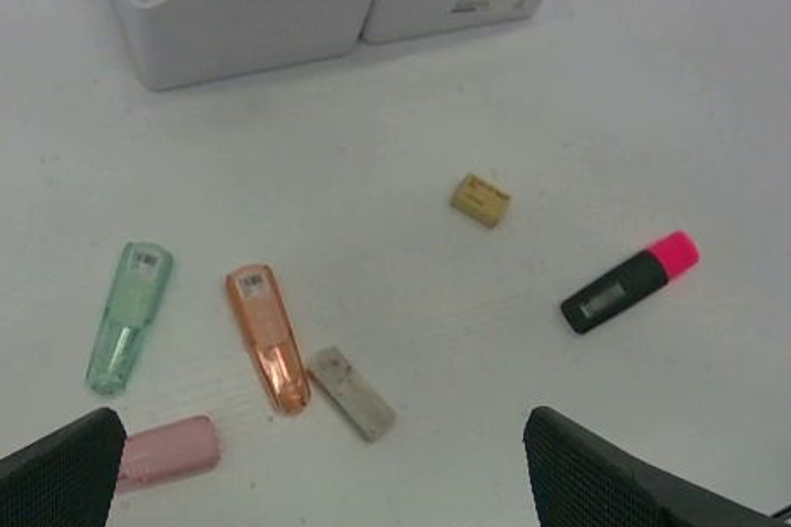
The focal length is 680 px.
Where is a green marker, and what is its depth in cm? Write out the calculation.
Pixel: (144, 270)
Edge pixels: (102, 395), (152, 244)
Span in pixels = √((152 − 102)² + (395 − 244)²) = 159 px
Real span ≈ 8.5 cm
Depth = focal length × real span ÷ span in pixels = 680 × 8.5 ÷ 159 = 36.4 cm
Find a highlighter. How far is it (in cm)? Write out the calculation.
Pixel: (251, 287)
Edge pixels: (245, 266), (294, 414)
Span in pixels = √((294 − 245)² + (414 − 266)²) = 156 px
Real span ≈ 8.6 cm
Depth = focal length × real span ÷ span in pixels = 680 × 8.6 ÷ 156 = 37.5 cm
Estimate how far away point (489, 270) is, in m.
0.422
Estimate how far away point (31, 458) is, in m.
0.112
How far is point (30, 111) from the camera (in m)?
0.387
